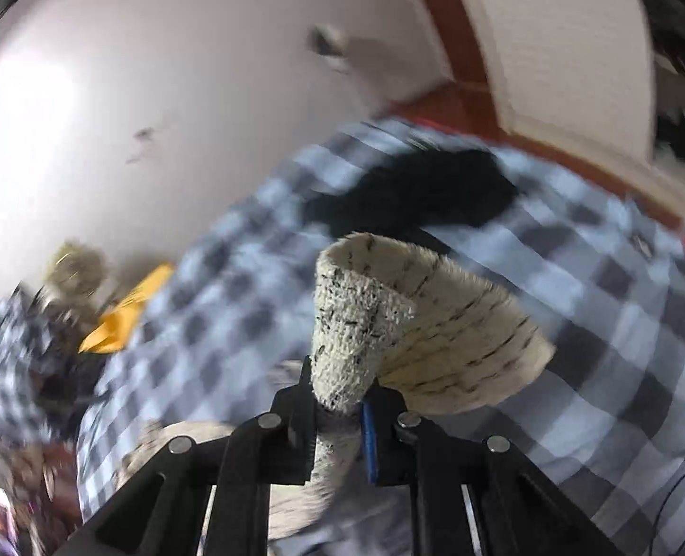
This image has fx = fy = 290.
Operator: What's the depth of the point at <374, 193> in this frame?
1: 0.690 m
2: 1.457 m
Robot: 1
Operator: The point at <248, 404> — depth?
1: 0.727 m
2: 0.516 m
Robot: 2
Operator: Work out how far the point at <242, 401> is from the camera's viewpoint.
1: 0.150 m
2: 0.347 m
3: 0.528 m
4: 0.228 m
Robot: 3
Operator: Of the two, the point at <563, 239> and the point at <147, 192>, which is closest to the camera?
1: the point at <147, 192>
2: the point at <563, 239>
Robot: 2
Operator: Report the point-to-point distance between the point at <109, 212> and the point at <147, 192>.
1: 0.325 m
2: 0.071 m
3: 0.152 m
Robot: 1
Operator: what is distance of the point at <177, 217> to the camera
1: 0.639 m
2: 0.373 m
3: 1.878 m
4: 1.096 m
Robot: 3
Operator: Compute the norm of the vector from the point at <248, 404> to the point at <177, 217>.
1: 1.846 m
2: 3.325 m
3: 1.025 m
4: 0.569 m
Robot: 1
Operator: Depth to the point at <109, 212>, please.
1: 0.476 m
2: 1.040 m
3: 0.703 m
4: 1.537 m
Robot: 4
